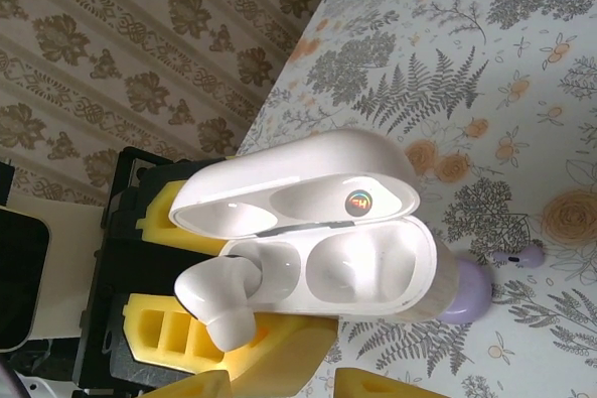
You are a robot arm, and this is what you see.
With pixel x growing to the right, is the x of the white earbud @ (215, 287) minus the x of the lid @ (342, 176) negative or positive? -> Negative
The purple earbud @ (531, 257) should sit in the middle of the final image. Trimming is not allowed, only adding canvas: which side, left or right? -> Right
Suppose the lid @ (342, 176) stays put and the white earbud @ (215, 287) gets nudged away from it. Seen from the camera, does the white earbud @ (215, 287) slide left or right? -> Left
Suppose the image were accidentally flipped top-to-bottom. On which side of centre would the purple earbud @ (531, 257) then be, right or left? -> Right
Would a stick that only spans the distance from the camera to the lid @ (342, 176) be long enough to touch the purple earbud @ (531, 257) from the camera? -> No
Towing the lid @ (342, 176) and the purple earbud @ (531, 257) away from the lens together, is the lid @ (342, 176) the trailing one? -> Yes
